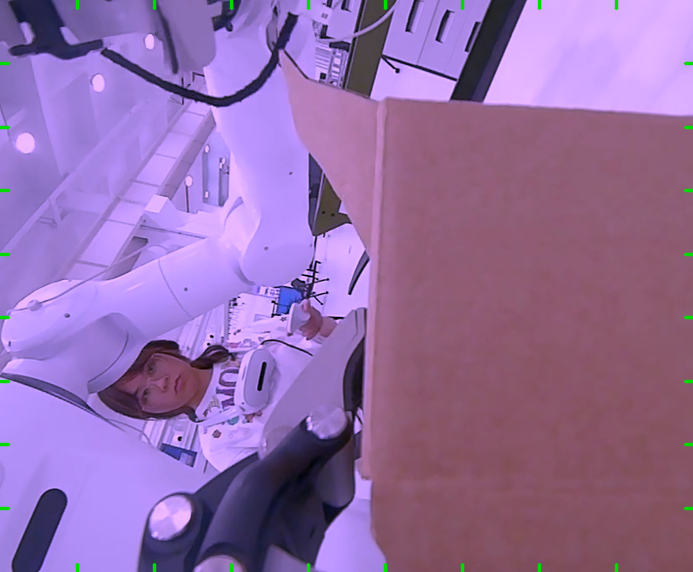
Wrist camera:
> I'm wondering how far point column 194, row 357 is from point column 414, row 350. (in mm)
1112mm.
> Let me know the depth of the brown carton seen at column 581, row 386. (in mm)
60mm.
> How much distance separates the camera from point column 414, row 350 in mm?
65mm.
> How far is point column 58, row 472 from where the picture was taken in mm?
367mm.
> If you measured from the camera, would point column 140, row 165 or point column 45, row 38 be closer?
Point column 45, row 38.
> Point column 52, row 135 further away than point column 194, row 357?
Yep.
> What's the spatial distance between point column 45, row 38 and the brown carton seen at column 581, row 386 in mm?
264mm.
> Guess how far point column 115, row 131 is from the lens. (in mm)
5742mm.
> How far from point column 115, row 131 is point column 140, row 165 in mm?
572mm.
